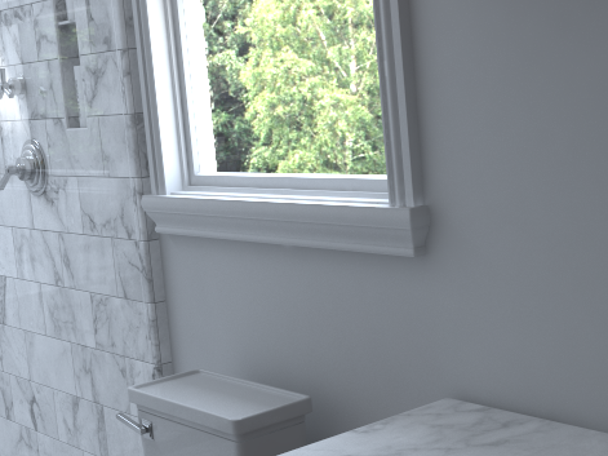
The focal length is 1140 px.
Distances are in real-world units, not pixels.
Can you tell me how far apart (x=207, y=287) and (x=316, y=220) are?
1.87 ft

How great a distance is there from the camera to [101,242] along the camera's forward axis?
5633mm

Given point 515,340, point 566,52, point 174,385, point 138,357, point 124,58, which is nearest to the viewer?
point 566,52

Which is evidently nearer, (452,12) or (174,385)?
(452,12)

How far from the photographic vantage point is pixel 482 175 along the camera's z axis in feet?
6.65

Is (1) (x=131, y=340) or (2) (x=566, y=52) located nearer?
(2) (x=566, y=52)

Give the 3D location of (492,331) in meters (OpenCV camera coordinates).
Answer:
(0.34, 0.19, 2.07)

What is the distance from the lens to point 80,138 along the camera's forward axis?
5.82 metres

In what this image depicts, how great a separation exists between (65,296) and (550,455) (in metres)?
4.11

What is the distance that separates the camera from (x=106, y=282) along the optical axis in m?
5.58

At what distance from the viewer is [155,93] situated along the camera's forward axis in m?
2.85

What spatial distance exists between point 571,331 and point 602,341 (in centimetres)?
7

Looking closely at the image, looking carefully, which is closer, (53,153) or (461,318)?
(461,318)

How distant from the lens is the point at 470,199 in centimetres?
206

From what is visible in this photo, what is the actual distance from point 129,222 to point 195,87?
2.39 feet

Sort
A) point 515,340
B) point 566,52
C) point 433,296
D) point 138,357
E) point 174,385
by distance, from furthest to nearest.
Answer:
point 138,357, point 174,385, point 433,296, point 515,340, point 566,52

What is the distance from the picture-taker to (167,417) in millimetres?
2536

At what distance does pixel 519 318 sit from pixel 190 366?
1182 mm

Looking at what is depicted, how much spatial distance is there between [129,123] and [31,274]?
2.92 m

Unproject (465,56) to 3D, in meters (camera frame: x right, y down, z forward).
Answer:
(0.29, -0.31, 2.02)

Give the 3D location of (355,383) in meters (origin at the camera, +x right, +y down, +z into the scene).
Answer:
(0.11, 0.33, 2.42)

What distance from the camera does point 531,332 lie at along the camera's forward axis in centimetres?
199

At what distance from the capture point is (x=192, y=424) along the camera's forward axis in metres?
2.45
